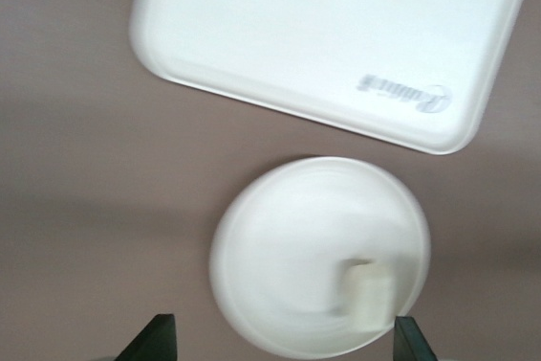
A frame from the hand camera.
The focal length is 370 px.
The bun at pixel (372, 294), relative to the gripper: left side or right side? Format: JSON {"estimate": "right"}
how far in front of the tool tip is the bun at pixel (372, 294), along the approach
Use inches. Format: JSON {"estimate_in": 7}
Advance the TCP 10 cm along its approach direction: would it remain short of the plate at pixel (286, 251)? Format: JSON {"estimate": true}
